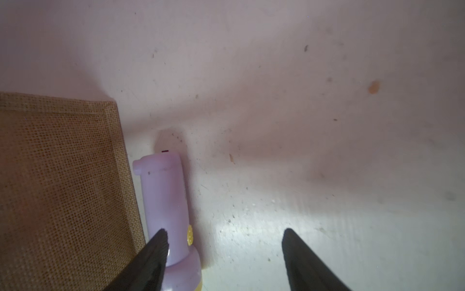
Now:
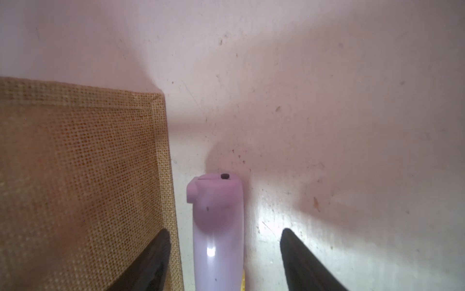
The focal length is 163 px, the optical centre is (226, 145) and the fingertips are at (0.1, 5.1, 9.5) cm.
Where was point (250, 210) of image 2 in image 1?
[191, 178]
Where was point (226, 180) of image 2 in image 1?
[165, 152]
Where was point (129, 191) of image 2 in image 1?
[88, 180]
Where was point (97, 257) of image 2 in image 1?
[59, 232]
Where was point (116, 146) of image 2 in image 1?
[73, 143]
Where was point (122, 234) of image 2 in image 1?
[83, 215]
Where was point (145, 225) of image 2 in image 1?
[107, 211]
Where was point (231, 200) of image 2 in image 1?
[167, 164]
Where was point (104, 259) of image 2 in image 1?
[66, 235]
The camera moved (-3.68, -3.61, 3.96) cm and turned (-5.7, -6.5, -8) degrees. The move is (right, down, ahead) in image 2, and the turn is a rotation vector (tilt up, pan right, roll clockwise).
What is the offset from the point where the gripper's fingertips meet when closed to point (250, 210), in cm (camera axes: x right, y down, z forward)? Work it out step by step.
Same point in image 1: (191, 178)
Lens distortion: small
Corrected for the turn = (191, 178) rotated by (5.7, 6.5, 8) degrees = (207, 157)
Parallax in y = 157 - 210 = -53 px
Pixels from centre = 157 - 145 = 12 px
Depth = (focal length * move down - pixels from centre * move ahead) / parallax = (163 * (-3.61) - 12 * 3.96) / (-53) = (-588.43 - 47.52) / (-53) = -635.95 / (-53) = 12.0 cm
Right of the camera: about 1.8 cm
Down from the camera: about 4.5 cm
From the fingertips = (right, down, depth) - fingertips = (1.8, 4.5, 12.0) - (0.1, 5.1, 9.5) = (1.7, -0.6, 2.5) cm
Between the fingers? no
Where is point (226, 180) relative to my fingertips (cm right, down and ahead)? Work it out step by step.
Same point in image 1: (165, 152)
Lens distortion: small
Corrected for the turn = (165, 152) rotated by (5.7, 6.5, 8) degrees = (186, 129)
Parallax in y = 129 - 180 = -51 px
Pixels from centre = 129 - 145 = -16 px
Depth = (focal length * move down - pixels from centre * move ahead) / parallax = (163 * (-3.61) - (-16) * 3.96) / (-51) = (-588.43 - (-63.36)) / (-51) = -525.07 / (-51) = 10.3 cm
Right of the camera: about 0.0 cm
Down from the camera: about 2.0 cm
From the fingertips = (right, down, depth) - fingertips = (0.0, 2.0, 10.3) - (0.1, 5.1, 9.5) = (-0.1, -3.1, 0.8) cm
Between the fingers? no
